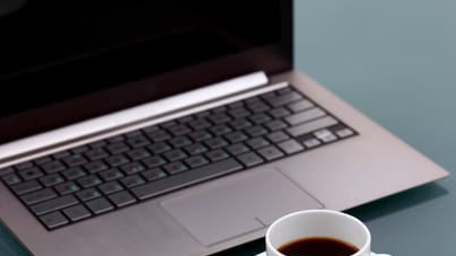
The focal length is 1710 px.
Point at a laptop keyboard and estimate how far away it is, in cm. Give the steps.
Pixel: (171, 155)
Opposite edges: (18, 195), (333, 117)
Size in the image = sqrt((333 - 18)**2 + (195 - 117)**2) = 325 px
Actual size ~ 27.6 cm
Depth = focal length * actual size / size in the image = 1710 * 27.6 / 325 = 145.2 cm
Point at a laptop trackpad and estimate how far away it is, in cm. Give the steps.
Pixel: (238, 205)
Opposite edges: (175, 218), (306, 192)
Size in the image = sqrt((306 - 175)**2 + (218 - 192)**2) = 134 px
Actual size ~ 10.9 cm
Depth = focal length * actual size / size in the image = 1710 * 10.9 / 134 = 139.1 cm
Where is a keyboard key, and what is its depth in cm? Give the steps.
Pixel: (186, 178)
Opposite edges: (133, 194), (238, 162)
Size in the image = sqrt((238 - 133)**2 + (194 - 162)**2) = 110 px
Actual size ~ 9.1 cm
Depth = focal length * actual size / size in the image = 1710 * 9.1 / 110 = 141.5 cm
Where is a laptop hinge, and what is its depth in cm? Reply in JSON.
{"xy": [128, 116], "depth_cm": 151.0}
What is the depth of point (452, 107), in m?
1.546
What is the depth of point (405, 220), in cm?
139.4
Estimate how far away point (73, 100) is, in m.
1.490
